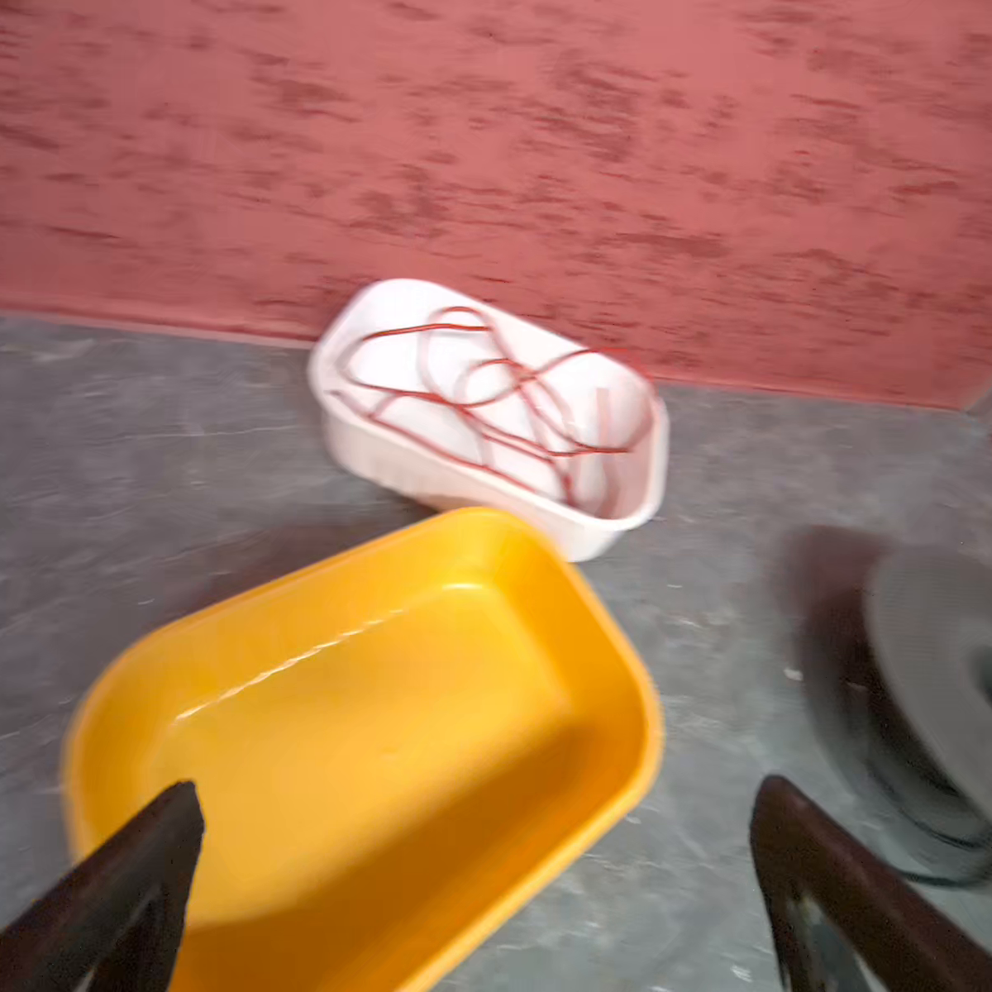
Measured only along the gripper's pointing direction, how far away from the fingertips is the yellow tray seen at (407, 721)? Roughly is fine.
0.16m

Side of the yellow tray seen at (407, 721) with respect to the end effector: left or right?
left

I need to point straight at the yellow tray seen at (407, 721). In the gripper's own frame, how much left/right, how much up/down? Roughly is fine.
0.03m to the left / 0.16m down

